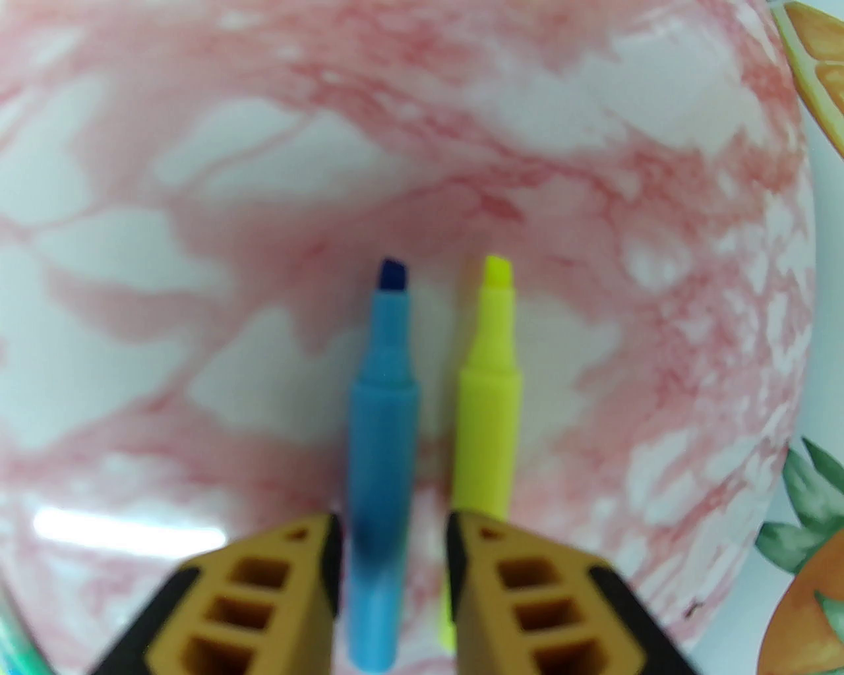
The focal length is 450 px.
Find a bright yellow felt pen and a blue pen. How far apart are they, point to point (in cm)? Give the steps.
Bright yellow felt pen: at (490, 378), depth ≈ 9.5 cm
Blue pen: at (385, 392), depth ≈ 8.7 cm
Gap across the image ≈ 2.3 cm
Depth gap = 9.5 − 8.7 = 0.8 cm
Distance = √(gap across the image² + depth gap²) = √(2.3² + 0.8²) = 2.4 cm
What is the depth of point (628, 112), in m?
0.111
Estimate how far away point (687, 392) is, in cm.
13.4
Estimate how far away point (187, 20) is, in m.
0.076
